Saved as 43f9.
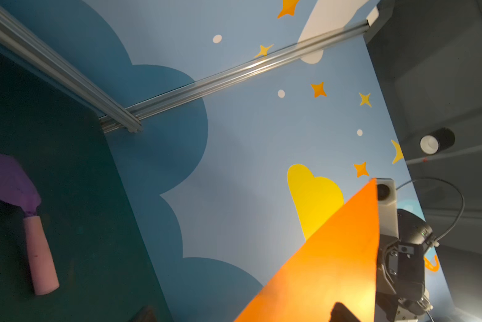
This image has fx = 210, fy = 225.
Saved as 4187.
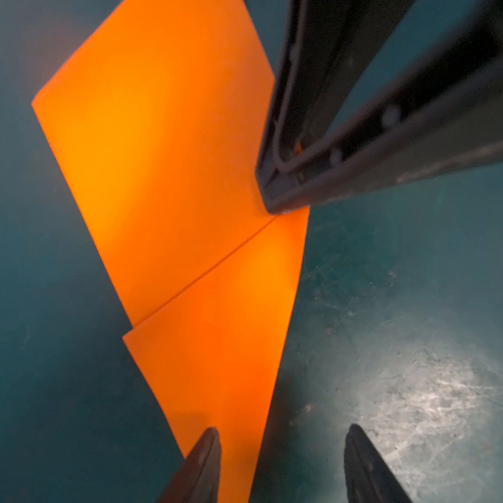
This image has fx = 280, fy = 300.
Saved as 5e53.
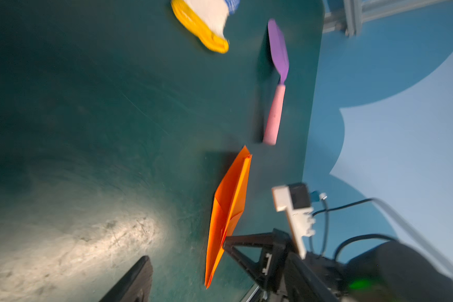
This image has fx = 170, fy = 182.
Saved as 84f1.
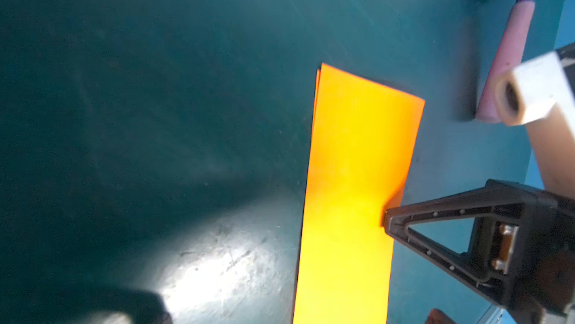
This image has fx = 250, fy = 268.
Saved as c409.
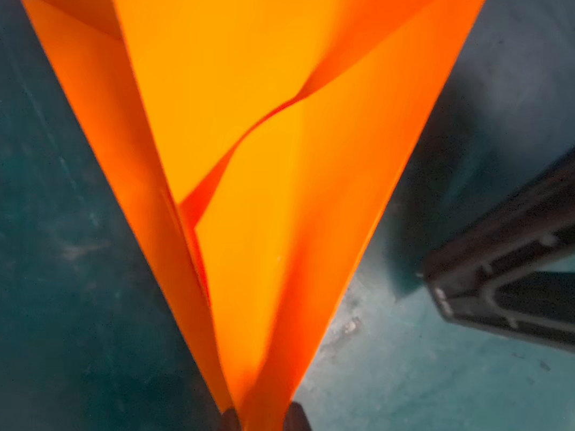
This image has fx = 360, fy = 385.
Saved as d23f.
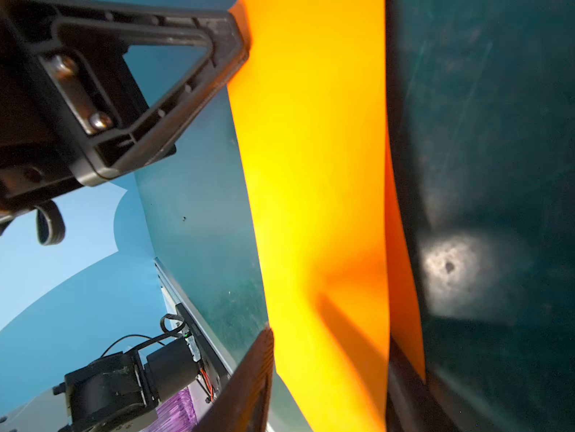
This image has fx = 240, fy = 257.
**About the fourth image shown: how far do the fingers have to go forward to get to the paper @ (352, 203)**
The paper @ (352, 203): 0.073 m.

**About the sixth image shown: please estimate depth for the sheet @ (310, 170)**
Its depth is about 0.098 m.

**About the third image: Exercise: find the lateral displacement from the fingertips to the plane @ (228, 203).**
Roughly 0.017 m to the right for the plane @ (228, 203).

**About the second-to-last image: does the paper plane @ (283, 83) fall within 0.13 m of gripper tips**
yep

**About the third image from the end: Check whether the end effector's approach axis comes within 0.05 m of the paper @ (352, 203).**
yep

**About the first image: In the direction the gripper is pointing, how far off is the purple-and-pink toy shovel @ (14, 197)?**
About 0.180 m.

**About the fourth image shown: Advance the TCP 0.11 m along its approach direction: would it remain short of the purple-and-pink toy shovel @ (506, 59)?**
yep

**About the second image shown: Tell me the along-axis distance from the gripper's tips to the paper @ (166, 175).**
0.092 m along the approach axis.

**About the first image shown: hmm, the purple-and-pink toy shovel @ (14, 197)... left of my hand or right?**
Going by the photo, left.

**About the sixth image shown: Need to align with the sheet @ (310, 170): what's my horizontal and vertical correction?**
You'd go 0.003 m to the left and 0.054 m up.

